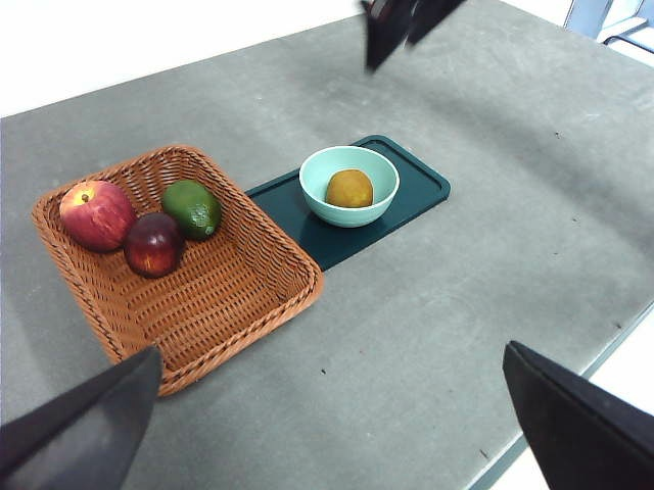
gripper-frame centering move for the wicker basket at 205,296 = left: 0.138 m / down: 0.152 m
